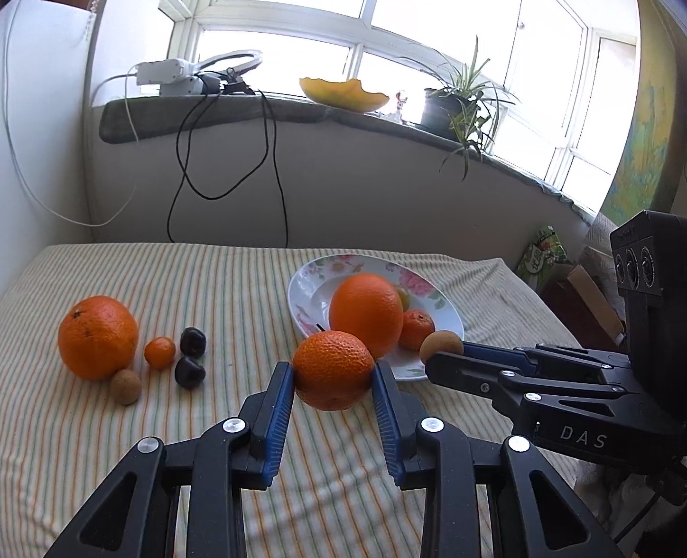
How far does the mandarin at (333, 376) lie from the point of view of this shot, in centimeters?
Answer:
11.2 centimeters
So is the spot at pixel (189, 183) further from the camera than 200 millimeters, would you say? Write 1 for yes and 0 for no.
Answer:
1
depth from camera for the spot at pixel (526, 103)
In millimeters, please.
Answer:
1262 millimeters
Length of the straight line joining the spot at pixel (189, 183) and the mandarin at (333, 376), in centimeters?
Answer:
48.7 centimeters
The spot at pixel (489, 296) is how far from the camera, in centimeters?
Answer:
41.1 centimeters
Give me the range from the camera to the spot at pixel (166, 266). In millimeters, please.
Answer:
296 millimeters
